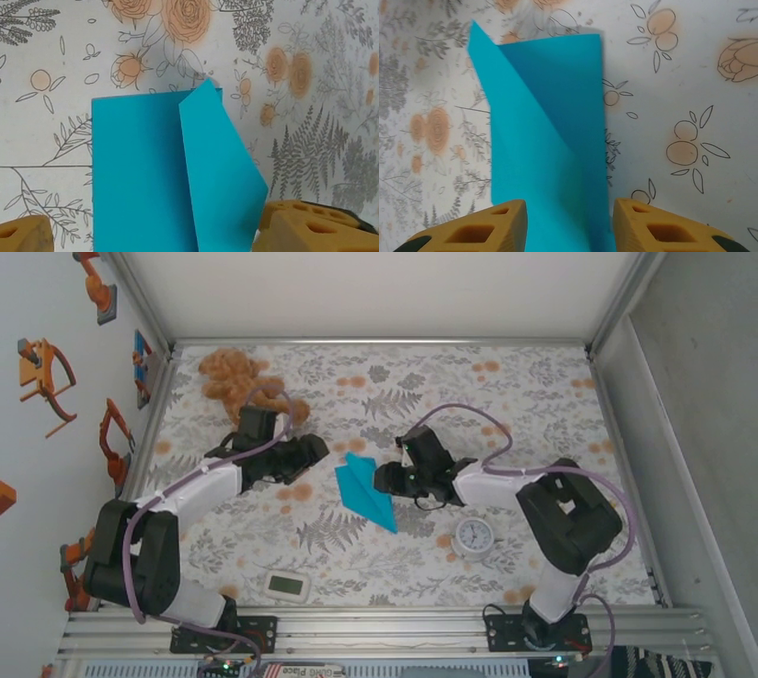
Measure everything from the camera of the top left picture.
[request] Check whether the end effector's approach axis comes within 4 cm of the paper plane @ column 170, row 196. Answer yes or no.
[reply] no
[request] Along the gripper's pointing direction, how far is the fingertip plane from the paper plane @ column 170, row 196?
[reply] 10.1 cm along the approach axis.
